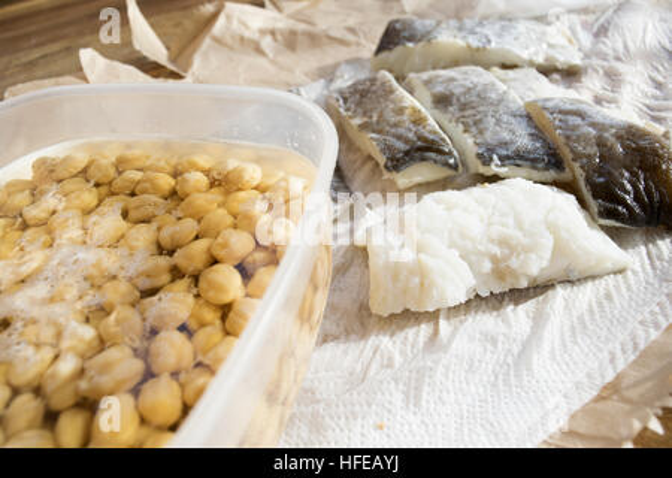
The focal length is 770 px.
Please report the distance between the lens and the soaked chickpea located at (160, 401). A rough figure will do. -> 183 millimeters.
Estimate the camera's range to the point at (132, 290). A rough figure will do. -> 209 millimeters.
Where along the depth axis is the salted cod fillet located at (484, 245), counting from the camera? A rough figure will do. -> 260 millimeters.
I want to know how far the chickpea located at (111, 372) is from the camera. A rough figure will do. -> 188 millimeters.
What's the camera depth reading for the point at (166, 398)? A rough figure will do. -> 183 millimeters.
